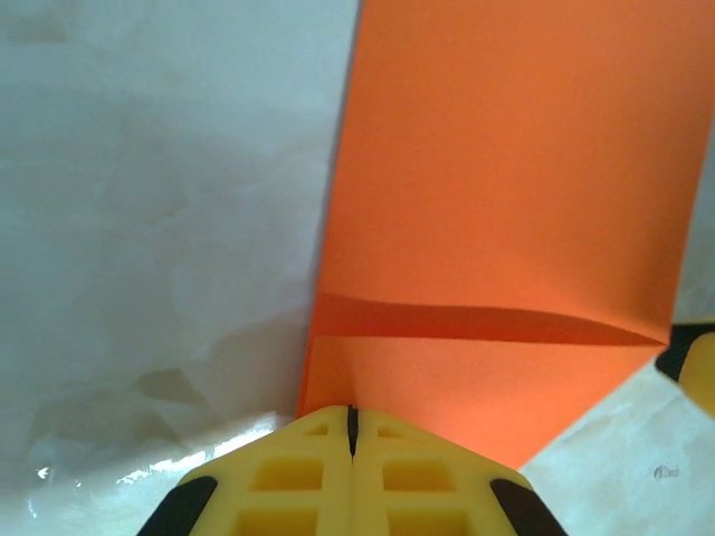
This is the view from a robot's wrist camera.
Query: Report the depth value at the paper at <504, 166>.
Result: 108 mm
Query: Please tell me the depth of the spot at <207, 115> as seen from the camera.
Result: 86 mm
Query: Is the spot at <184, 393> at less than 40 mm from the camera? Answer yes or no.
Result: No
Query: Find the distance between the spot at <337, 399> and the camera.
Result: 104 mm
